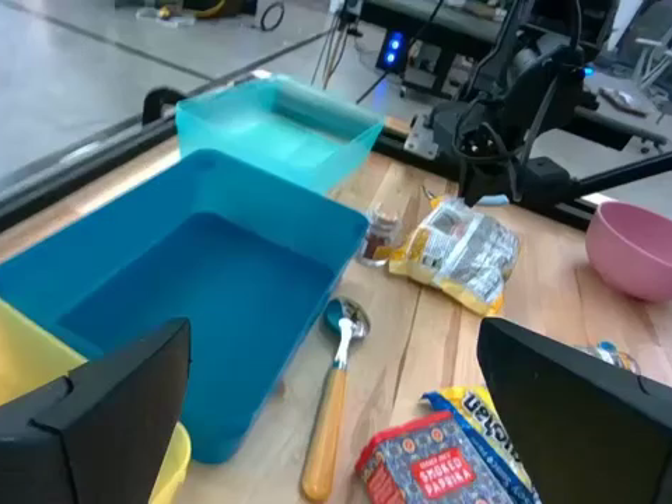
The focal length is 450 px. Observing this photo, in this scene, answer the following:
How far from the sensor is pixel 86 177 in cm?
45.5

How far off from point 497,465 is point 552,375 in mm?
260

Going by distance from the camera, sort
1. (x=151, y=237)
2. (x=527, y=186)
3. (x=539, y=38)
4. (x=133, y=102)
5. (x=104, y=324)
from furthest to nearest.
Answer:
(x=133, y=102) → (x=527, y=186) → (x=539, y=38) → (x=151, y=237) → (x=104, y=324)

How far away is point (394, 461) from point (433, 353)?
0.510 feet

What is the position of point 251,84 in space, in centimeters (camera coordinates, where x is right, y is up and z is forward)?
(-12.5, 24.5, 65.7)

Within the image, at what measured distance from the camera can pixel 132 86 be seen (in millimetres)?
2872

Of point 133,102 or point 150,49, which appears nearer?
point 133,102

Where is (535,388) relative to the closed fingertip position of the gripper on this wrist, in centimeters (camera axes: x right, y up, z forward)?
(3.7, -0.6, -2.1)

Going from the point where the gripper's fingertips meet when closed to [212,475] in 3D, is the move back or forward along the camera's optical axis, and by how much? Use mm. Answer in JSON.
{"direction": "forward", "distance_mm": 161}

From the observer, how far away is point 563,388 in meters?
0.081

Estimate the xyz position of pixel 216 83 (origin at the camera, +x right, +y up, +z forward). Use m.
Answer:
(-0.878, 1.233, 3.255)

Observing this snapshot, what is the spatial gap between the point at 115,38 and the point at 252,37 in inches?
55.06

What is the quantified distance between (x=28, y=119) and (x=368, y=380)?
261.3 centimetres

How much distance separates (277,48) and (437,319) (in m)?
4.430

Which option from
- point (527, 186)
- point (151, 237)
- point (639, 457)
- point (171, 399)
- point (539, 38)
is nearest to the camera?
point (639, 457)

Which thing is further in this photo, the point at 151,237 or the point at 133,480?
the point at 151,237

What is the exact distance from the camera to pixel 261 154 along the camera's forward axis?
19.08 inches

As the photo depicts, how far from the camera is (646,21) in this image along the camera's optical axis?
461.0 cm

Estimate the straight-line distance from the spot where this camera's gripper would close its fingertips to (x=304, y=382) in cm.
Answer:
24.8

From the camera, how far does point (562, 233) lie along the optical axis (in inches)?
26.52

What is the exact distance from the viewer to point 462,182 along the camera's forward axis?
1.946ft

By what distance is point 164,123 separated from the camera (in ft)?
1.892

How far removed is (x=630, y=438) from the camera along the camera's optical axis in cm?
6.8

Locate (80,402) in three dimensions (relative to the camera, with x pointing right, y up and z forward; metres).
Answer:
(-0.036, -0.021, 0.061)

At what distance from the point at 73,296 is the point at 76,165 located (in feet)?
0.616

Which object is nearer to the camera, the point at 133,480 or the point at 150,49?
the point at 133,480

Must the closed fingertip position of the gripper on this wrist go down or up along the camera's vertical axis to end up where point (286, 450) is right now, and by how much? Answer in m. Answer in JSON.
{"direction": "down", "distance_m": 0.111}
